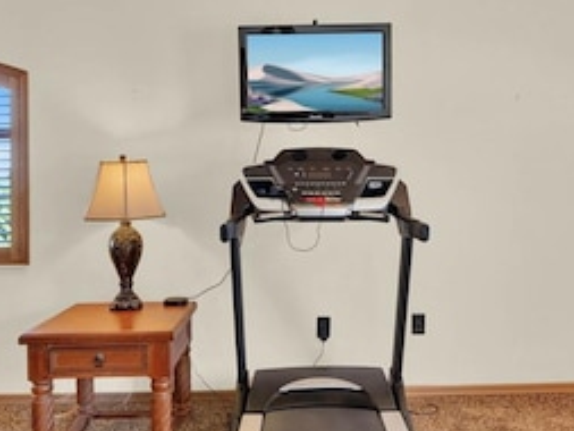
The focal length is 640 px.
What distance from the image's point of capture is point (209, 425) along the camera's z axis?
11.0ft

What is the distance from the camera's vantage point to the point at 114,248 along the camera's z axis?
3.33 meters

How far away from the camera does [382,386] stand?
3.09 meters

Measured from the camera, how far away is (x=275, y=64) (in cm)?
359

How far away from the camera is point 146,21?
3.71 m

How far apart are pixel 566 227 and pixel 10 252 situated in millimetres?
3266

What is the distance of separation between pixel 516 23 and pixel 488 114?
0.56m

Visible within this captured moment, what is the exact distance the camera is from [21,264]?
376 centimetres

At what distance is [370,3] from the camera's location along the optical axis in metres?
3.67

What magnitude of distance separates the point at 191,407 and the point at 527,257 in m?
2.11

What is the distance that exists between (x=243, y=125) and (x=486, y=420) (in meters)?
2.10

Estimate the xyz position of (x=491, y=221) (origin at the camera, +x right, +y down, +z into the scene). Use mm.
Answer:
(1211, 31, 3720)

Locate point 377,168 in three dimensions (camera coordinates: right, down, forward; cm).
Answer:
(40, -21, 279)

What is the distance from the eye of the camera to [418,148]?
369cm

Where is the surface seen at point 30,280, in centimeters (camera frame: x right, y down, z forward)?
(-147, 37, 376)

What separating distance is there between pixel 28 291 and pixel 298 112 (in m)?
1.87

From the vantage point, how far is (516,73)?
3.68m

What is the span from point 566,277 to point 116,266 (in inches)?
101
